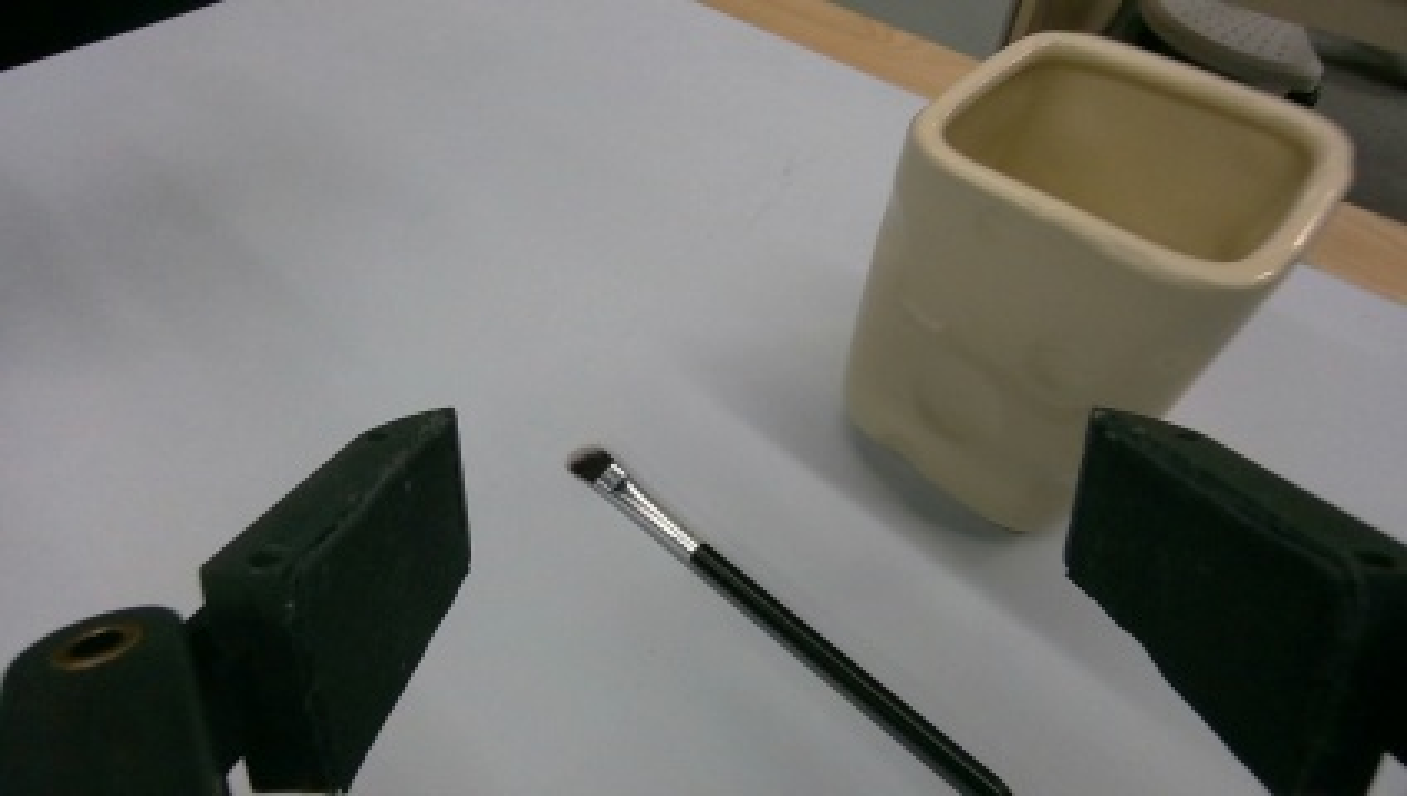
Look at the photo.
depth to the makeup brush (m)	0.20
width of the cream ceramic cup in scene (m)	0.08
measured distance the makeup brush seen at [781, 628] to the cream ceramic cup seen at [1063, 263] (m)	0.12
